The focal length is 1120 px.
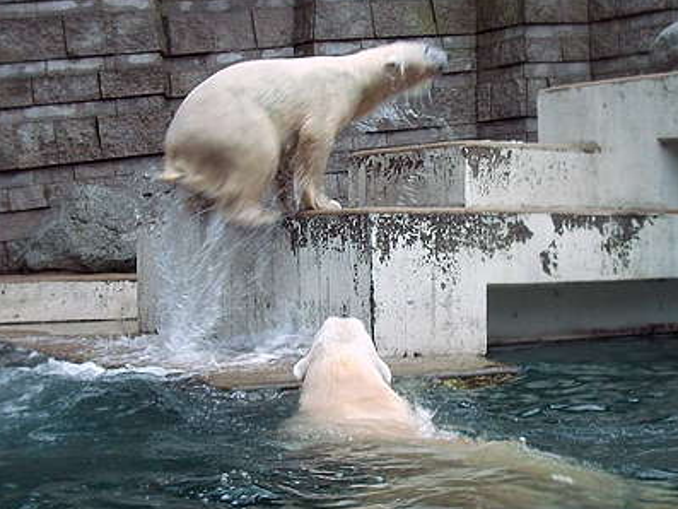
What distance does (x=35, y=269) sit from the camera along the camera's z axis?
37.8ft

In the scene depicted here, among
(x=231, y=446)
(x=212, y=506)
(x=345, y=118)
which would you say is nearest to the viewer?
(x=212, y=506)

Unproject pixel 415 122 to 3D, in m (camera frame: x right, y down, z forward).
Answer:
(0.93, -1.59, 13.48)

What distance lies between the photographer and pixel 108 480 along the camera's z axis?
377cm

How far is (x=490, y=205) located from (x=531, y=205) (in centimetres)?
37

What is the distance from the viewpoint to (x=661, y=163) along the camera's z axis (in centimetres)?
750

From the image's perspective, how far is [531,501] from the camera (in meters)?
3.17

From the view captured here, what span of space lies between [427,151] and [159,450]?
354 centimetres

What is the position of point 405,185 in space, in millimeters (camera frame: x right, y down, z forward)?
(439, -454, 7371)

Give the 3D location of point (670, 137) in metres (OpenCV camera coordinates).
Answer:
(2.20, -0.78, 7.39)

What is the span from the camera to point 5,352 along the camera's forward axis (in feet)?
23.8

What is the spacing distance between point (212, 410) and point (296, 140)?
2117 millimetres

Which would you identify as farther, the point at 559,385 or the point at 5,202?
the point at 5,202

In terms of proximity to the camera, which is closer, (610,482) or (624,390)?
(610,482)

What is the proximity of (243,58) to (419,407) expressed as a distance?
8.53 metres

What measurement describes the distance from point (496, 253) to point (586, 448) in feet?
8.06

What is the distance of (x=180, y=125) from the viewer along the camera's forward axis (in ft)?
20.4

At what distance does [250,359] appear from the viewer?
6103 mm

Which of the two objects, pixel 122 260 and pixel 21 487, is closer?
pixel 21 487

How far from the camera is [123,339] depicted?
24.3 feet

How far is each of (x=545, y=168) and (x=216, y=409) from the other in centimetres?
330

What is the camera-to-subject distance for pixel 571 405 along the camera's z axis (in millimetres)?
5061

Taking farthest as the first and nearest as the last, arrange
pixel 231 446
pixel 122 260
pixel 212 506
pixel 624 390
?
pixel 122 260 → pixel 624 390 → pixel 231 446 → pixel 212 506
